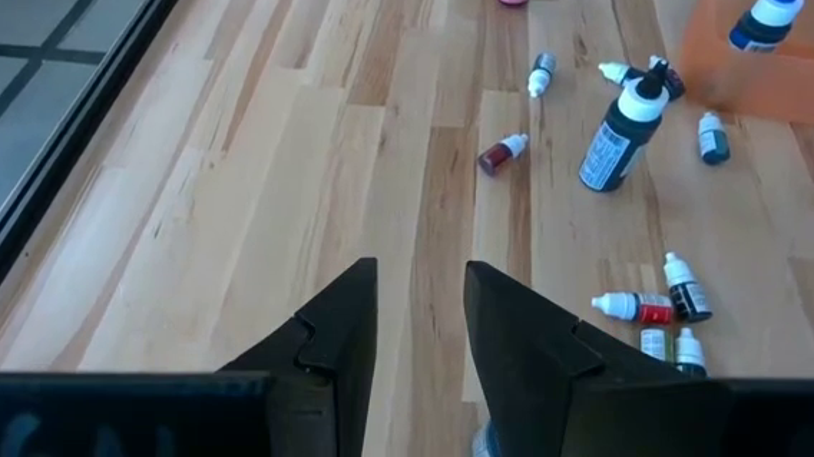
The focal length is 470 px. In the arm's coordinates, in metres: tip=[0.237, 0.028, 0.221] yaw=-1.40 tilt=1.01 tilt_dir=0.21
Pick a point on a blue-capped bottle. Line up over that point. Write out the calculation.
Blue-capped bottle: at (761, 29)
Where the gripper would land: (430, 454)
Gap right in the picture: about 0.265 m
Gap up in the picture: about 0.263 m
Picture right, in the arm's axes = (cos(yaw), sin(yaw)) = (cos(-1.40), sin(-1.40)) = (0.170, -0.985)
Picture up, in the arm's axes = (-sin(yaw), cos(yaw)) = (0.985, 0.170)
Move = gap right * picture right + gap up * picture up = 0.265 * (0.170, -0.985) + 0.263 * (0.985, 0.170) = (0.304, -0.216) m
Goal = tip + move = (0.237, 0.028) + (0.304, -0.216) = (0.541, -0.188) m
Length of the move = sqrt(0.304^2 + (-0.216)^2) = 0.373 m
Lined up already (within 0.02 m)? 0.373 >= 0.02, so no
